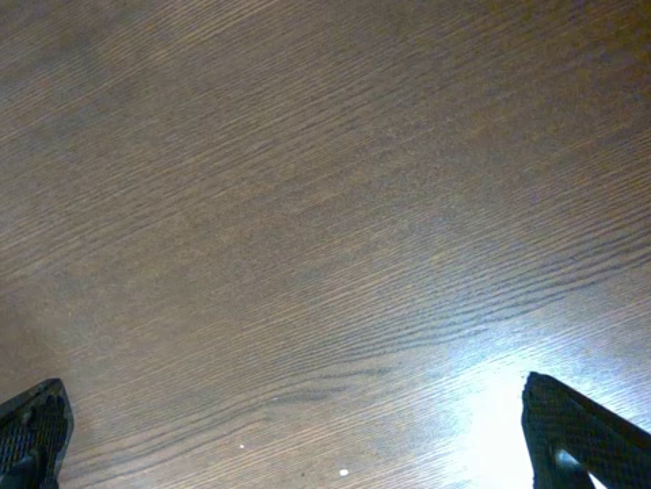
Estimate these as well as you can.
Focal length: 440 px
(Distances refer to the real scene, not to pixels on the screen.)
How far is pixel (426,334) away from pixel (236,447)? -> 16.6 centimeters
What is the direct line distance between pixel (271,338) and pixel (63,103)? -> 23.3 centimeters
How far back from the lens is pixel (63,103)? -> 30.6 centimeters
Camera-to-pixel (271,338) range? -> 32.3 centimeters
